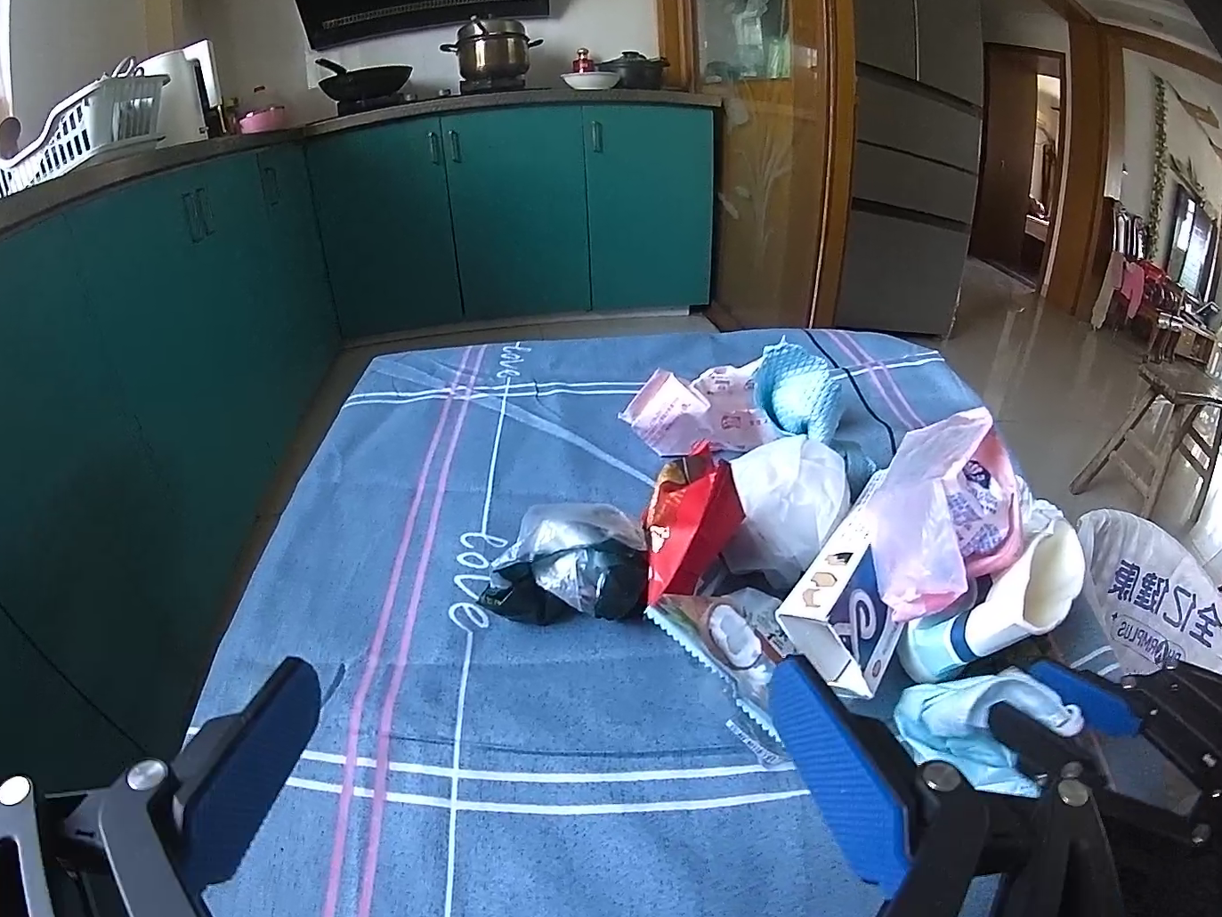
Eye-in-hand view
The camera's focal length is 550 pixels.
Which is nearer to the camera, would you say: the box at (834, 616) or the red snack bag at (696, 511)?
Pretty sure it's the box.
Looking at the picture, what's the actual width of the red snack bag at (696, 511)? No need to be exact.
Around 0.04 m, I'd say.
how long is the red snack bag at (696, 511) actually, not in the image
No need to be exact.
It measures roughly 0.06 m.
